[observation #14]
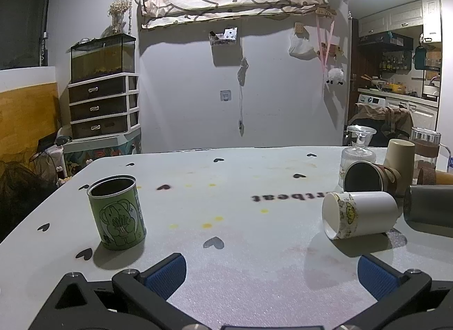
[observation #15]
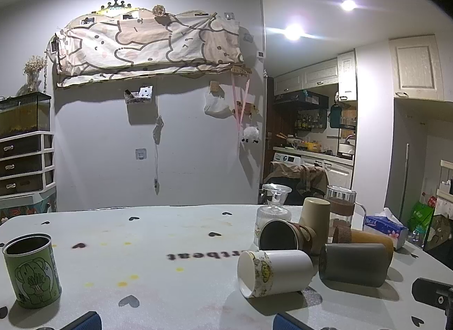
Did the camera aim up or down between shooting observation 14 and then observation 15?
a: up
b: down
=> a
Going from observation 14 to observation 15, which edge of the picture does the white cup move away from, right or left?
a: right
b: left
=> a
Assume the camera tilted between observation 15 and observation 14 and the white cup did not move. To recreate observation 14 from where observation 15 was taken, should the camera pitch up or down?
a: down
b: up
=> a
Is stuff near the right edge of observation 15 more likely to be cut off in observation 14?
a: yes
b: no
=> a
